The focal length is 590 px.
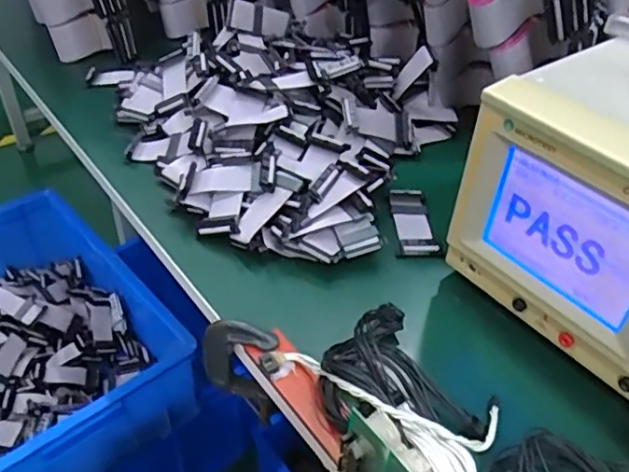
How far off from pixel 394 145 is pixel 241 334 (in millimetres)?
302

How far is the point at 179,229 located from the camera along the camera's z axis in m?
0.579

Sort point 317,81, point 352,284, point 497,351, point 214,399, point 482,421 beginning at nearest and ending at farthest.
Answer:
point 482,421, point 497,351, point 352,284, point 317,81, point 214,399

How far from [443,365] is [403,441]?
12.7cm

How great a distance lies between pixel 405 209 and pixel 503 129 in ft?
0.651

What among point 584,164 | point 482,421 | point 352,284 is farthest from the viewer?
point 352,284

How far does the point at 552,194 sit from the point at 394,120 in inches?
11.10

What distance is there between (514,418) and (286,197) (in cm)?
27.1

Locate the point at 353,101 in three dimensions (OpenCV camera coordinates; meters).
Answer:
(0.042, -0.146, 0.638)

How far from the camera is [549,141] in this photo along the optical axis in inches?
15.35

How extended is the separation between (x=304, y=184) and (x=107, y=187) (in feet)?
0.781

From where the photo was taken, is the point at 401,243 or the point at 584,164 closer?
the point at 584,164

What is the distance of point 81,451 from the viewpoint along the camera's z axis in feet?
2.553

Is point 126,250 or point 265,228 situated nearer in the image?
point 265,228

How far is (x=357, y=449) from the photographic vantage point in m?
0.342

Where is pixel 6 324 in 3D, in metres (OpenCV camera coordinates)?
(-0.491, 0.141, 0.943)

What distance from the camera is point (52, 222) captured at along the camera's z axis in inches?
42.97

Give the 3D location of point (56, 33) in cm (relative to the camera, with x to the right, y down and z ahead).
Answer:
(-36.0, -28.3, 82.4)

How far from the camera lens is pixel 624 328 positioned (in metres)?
0.400

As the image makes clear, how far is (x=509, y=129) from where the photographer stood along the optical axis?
1.342ft

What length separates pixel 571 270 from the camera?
42.2cm

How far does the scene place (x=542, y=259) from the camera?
0.438 metres

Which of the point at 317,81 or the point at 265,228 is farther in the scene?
the point at 317,81
